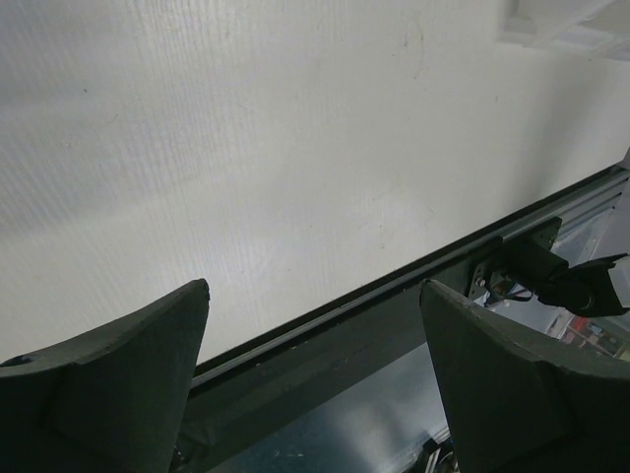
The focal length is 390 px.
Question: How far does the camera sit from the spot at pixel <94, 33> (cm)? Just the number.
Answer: 18.7

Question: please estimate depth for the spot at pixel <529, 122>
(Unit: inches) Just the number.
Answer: 16.7

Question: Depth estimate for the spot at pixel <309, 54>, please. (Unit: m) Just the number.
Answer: 0.251

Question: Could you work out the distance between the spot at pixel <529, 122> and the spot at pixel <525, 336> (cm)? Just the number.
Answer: 41.5

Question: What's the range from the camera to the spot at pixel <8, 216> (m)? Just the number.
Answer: 0.205

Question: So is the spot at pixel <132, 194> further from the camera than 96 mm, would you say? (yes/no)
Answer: Yes

